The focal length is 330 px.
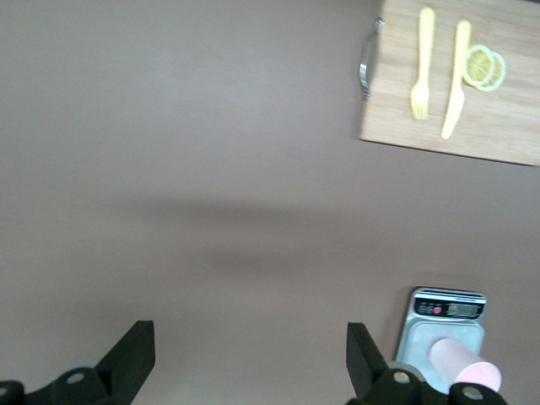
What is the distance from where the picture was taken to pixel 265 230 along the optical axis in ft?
1.746

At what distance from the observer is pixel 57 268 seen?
50.1 centimetres

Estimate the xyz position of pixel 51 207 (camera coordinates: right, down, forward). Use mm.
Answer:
(-328, 3, 482)

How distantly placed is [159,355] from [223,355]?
0.108 meters

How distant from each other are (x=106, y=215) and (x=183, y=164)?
14.0cm

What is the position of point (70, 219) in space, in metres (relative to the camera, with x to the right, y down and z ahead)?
(-0.305, 0.021, 0.489)

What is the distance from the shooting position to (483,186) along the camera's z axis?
568 millimetres

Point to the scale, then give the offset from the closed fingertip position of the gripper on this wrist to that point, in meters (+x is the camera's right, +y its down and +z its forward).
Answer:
[447, 325], offset (0.321, 0.149, 0.412)

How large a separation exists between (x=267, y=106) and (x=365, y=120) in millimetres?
156

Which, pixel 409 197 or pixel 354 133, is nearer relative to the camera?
pixel 354 133

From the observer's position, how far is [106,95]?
0.462 meters

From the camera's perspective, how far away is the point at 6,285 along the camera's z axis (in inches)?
19.51

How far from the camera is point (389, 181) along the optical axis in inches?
21.40

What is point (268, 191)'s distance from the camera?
52.0cm

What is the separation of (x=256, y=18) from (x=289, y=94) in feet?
0.383

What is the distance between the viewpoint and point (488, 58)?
0.515 metres

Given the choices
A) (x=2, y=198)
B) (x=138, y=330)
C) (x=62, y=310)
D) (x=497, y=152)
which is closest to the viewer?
(x=138, y=330)

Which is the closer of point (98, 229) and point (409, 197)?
point (98, 229)
